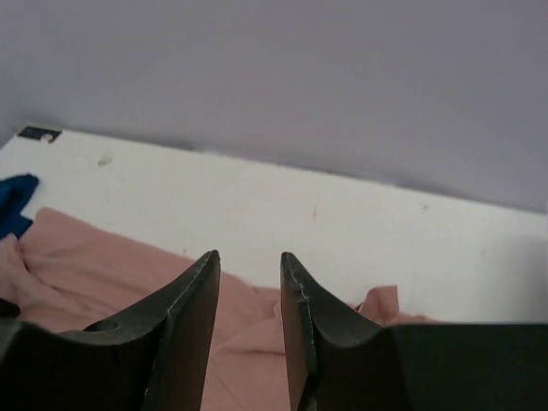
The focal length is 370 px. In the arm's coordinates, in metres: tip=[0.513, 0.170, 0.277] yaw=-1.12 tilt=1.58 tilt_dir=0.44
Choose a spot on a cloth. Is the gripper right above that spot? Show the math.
Cloth: at (86, 271)
Going straight down, the gripper lands at: (311, 409)
Error right in the image ~ -0.289 m
Error up in the image ~ 0.180 m
Image right, in the arm's axes = (cos(yaw), sin(yaw)) = (cos(-1.12), sin(-1.12)) = (0.436, -0.900)
Image up, in the arm's axes = (-sin(yaw), cos(yaw)) = (0.900, 0.436)
Move = error right * image right + error up * image up = -0.289 * (0.436, -0.900) + 0.180 * (0.900, 0.436) = (0.036, 0.339) m
Target = tip + move = (0.513, 0.170) + (0.036, 0.339) = (0.549, 0.509) m
Length of the move = sqrt(0.036**2 + 0.339**2) = 0.341 m
Lined up (within 0.02 m)? 0.341 >= 0.02, so no
